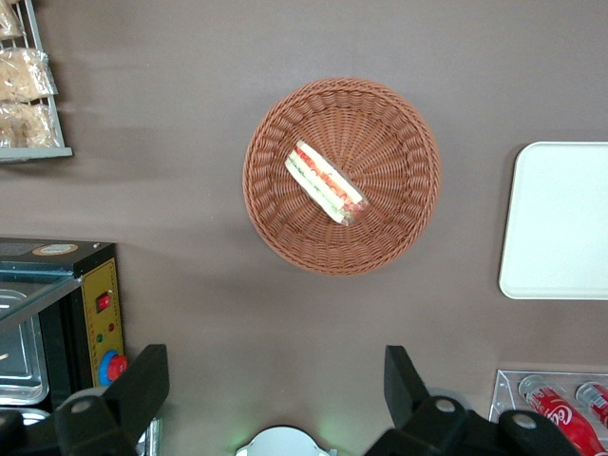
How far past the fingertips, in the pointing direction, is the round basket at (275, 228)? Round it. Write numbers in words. Seventeen inches.
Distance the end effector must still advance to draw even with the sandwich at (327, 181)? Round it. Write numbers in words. Fourteen inches.
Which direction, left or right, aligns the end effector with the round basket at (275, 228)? Left.
